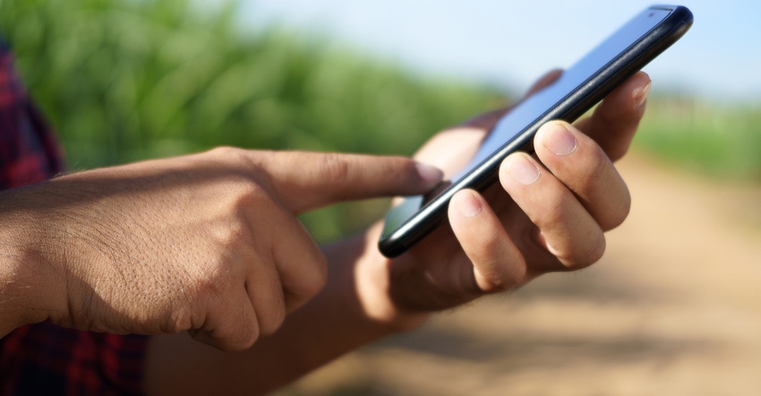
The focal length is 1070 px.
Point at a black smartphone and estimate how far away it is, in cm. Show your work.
Location: (542, 110)
Endpoints: (378, 245), (684, 8)
Span in pixels = √((684 - 378)² + (245 - 8)²) = 387 px
Actual span ≈ 14.5 cm
Distance from the camera = focal length · actual span / span in pixels = 1070 · 14.5 / 387 = 40.1 cm
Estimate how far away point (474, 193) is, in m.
0.399
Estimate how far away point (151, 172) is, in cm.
39.1
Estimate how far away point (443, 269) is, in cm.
45.7
